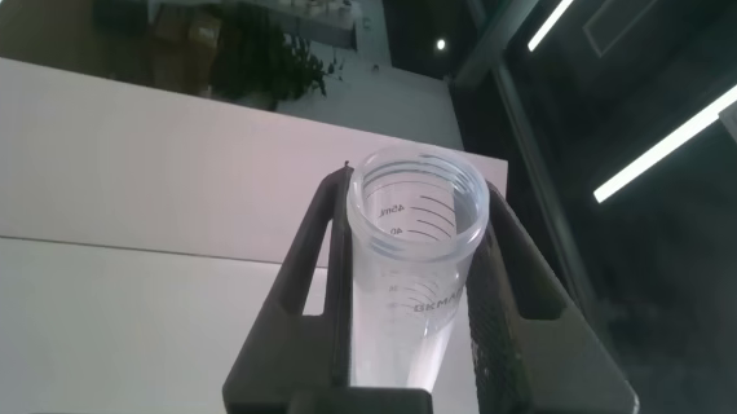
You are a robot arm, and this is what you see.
**Kindly provide the distance between pixel column 665, row 368 and pixel column 595, row 246. Report lengths in feet.**
3.2ft

**I want to know how far pixel column 647, row 49 is from pixel column 188, row 66. Report lengths in feet.**
11.4ft

**how far away is pixel column 188, row 66 from the camera in this shot
Report lengths in feet.**
10.7ft

